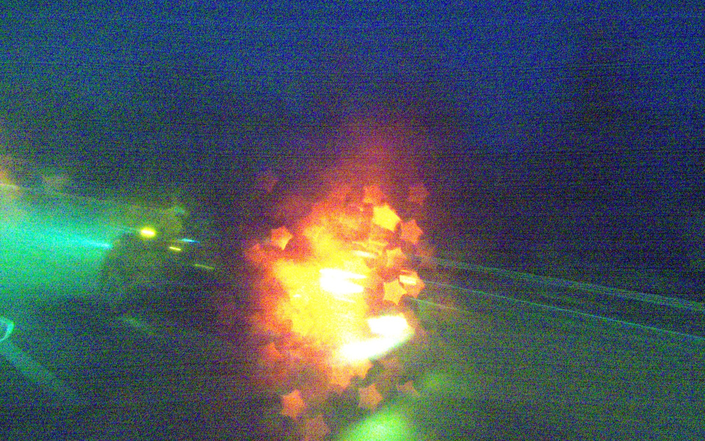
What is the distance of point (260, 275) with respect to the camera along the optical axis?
3.34 metres

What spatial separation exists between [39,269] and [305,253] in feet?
20.0

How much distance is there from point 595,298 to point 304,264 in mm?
14738

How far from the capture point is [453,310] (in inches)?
327

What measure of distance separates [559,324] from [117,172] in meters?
65.2

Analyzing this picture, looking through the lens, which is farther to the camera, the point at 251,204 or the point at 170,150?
the point at 170,150

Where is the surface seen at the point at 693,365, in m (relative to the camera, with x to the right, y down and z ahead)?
(5.96, 2.28, 6.36)

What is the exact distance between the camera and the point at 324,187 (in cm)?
4510

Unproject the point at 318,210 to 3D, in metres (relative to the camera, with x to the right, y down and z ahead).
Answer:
(-4.42, -2.44, 45.44)

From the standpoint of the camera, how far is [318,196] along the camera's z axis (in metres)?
45.7

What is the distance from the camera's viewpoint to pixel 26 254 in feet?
26.2

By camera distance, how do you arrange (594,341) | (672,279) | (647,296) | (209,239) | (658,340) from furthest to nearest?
(672,279) → (647,296) → (658,340) → (594,341) → (209,239)

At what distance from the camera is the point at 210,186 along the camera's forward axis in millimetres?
46867

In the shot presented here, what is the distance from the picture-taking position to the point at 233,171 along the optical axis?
42697 mm

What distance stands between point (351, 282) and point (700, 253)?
116 feet

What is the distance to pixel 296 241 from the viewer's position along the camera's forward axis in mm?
3410

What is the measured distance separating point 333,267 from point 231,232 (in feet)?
4.45

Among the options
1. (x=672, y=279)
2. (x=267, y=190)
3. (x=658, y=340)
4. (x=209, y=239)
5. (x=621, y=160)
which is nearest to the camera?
(x=621, y=160)

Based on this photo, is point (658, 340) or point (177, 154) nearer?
point (658, 340)

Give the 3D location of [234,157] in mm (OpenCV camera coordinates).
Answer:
(-14218, -8293, 43104)

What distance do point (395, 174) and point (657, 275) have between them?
2015cm

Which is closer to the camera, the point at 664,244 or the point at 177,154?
the point at 664,244

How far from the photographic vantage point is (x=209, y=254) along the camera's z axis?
12.0ft
